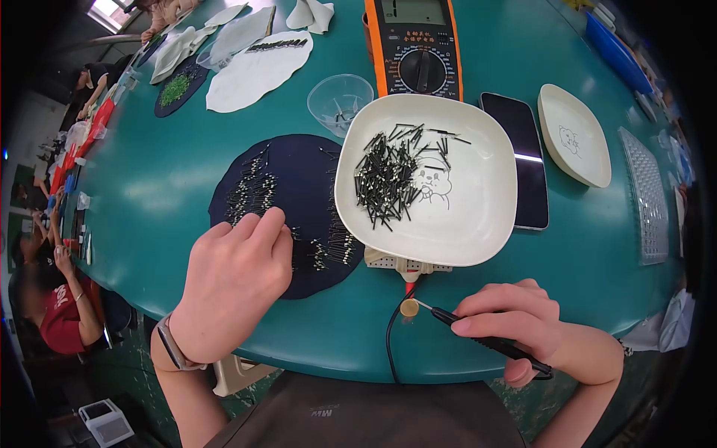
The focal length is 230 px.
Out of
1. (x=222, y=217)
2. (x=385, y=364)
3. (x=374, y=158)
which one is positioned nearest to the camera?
(x=374, y=158)

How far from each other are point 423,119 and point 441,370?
0.254 metres

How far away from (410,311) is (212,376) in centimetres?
61.5

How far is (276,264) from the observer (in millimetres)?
159

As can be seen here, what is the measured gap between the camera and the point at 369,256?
0.200 metres

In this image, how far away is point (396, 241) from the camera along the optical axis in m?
0.185

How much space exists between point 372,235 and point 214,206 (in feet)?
0.676

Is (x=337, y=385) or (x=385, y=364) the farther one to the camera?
(x=337, y=385)

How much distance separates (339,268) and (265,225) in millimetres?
89

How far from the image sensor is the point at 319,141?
240 millimetres

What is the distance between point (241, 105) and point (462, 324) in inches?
14.30

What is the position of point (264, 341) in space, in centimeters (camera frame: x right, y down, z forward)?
(-9.7, 11.6, 23.2)

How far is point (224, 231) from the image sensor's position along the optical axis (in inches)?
6.20

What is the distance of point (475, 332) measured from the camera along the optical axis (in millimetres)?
119

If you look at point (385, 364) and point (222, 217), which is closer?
point (385, 364)

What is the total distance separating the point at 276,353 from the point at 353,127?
24.6 centimetres

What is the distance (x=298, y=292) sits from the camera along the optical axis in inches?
9.05

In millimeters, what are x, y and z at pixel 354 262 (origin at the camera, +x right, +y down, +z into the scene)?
(5, 22, 226)

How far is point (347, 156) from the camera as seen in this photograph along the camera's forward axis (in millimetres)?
183

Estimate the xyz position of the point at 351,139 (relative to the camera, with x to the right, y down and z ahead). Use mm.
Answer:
(1, -85, 182)

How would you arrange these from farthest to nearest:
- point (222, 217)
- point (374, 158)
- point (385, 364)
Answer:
point (222, 217), point (385, 364), point (374, 158)

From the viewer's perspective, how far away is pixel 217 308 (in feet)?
0.459
